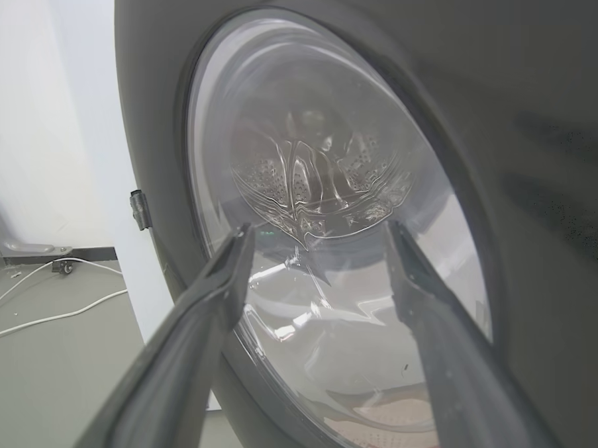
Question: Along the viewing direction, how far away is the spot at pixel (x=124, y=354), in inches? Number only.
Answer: 31.0

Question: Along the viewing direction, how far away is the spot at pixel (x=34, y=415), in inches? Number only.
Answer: 26.4

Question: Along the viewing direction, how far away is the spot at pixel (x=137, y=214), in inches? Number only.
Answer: 15.8

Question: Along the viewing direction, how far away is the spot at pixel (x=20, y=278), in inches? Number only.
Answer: 43.2

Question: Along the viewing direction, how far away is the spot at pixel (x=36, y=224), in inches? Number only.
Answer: 43.6

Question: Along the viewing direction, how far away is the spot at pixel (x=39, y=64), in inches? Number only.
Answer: 34.6

